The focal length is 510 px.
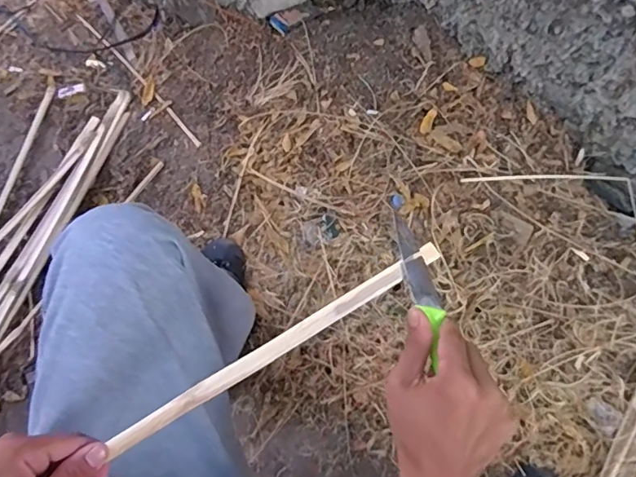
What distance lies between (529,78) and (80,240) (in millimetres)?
841

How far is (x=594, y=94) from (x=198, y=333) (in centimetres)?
79.3

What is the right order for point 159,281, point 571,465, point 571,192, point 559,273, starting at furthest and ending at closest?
point 571,192 → point 559,273 → point 571,465 → point 159,281

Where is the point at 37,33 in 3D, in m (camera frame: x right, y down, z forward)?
(-0.645, -0.474, 1.189)

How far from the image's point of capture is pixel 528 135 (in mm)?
964

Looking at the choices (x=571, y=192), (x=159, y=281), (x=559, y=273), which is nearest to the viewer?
(x=159, y=281)

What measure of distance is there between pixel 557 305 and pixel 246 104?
688mm

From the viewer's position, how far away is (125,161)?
1031 mm

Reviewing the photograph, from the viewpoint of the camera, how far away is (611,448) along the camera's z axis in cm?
75.9

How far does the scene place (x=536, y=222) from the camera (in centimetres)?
90.6

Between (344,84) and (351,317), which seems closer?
(351,317)

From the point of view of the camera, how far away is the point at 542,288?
850 millimetres

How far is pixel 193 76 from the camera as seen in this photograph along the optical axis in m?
1.073

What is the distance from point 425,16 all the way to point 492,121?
25.0cm

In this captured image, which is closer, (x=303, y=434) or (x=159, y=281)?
(x=159, y=281)

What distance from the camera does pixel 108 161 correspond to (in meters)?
1.030

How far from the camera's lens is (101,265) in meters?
0.444

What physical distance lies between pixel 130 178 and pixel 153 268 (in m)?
0.628

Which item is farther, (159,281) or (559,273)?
(559,273)

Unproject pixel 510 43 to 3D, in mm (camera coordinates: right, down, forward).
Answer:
(355, -360, 926)

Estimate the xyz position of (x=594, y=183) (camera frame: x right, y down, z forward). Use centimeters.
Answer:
(56.2, -11.3, 101.7)

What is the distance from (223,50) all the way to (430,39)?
425 mm

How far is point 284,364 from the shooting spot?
0.865 m
